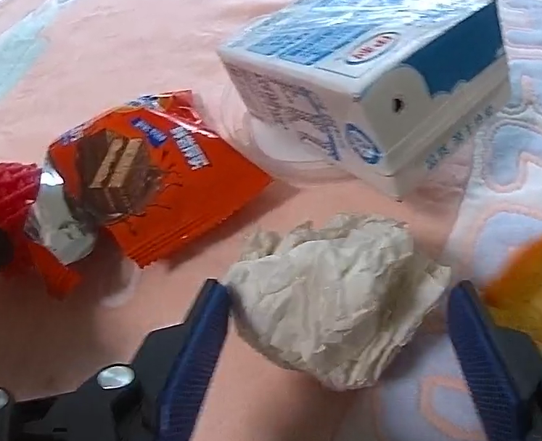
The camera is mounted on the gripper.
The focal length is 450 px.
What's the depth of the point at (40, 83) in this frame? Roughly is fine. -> About 0.33 m.
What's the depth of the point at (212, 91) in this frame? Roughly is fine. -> About 0.24 m.
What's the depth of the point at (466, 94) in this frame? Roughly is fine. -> About 0.13 m.
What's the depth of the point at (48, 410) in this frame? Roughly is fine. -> About 0.08 m.
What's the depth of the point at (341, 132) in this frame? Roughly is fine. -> About 0.13 m.
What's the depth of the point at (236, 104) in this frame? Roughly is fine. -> About 0.23 m.
